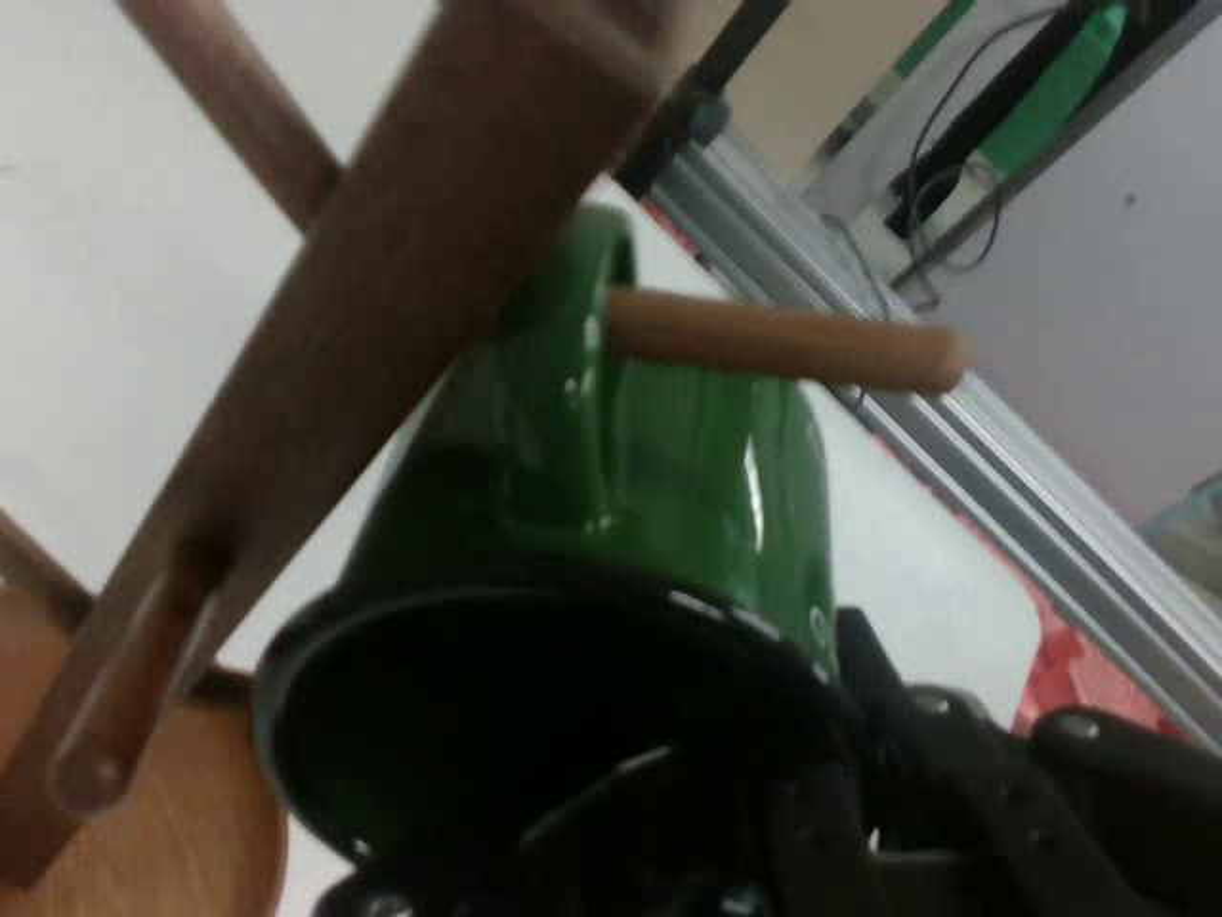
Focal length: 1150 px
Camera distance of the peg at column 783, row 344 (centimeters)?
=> 13.6
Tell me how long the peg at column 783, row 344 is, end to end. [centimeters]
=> 4.2
